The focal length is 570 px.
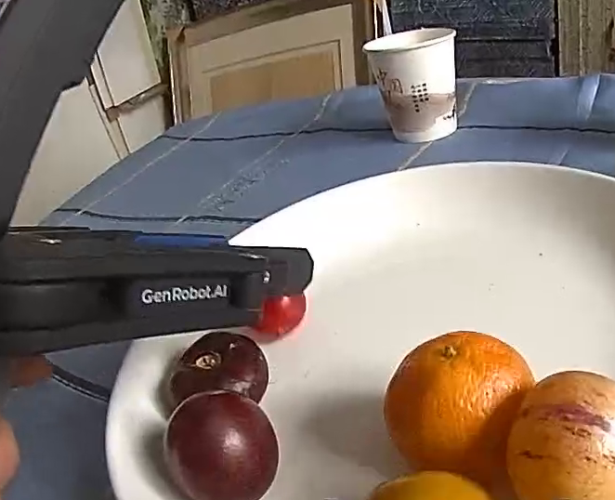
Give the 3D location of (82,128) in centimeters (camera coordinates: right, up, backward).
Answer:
(-62.4, 34.8, -146.4)

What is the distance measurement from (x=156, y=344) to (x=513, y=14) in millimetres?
1196

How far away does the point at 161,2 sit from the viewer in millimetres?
1585

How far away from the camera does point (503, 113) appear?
0.46 metres

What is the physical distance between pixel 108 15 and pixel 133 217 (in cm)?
38.5

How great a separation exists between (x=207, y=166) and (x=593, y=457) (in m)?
0.49

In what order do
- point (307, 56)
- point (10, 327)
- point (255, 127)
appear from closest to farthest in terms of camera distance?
1. point (10, 327)
2. point (255, 127)
3. point (307, 56)

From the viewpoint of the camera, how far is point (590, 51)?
3.678ft

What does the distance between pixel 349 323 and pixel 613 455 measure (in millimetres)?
154

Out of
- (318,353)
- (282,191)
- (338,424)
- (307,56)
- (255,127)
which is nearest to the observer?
(338,424)

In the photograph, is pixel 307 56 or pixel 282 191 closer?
pixel 282 191

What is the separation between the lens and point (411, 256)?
0.953 feet

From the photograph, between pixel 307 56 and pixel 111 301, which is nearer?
pixel 111 301

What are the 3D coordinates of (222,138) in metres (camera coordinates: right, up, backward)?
(-0.096, 0.123, -0.622)

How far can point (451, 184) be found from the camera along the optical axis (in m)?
0.30

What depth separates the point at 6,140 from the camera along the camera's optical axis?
4.70 inches

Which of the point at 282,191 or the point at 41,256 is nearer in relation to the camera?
the point at 41,256

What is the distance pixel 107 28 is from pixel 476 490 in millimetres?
149

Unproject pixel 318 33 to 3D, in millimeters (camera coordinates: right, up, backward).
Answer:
(2, 520, -1316)

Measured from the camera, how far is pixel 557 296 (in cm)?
23.4

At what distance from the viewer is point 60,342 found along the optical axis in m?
0.12

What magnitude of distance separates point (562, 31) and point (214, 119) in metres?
0.86

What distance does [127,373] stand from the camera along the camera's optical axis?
0.23 metres
